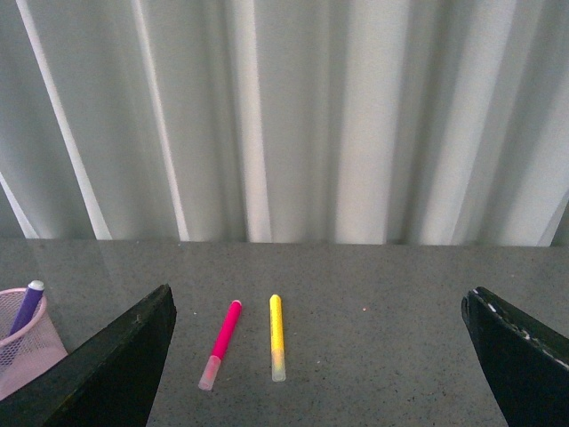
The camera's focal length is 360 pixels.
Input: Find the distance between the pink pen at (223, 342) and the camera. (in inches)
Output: I'd say 17 in.
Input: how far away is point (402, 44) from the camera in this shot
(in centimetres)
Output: Roughly 47 cm from the viewpoint.
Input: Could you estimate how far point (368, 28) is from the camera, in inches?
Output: 19 in, roughly.
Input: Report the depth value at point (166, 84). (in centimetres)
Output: Approximately 52 cm.
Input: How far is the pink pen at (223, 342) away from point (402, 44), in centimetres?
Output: Somewhere around 45 cm.
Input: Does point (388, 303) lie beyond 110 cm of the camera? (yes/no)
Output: no
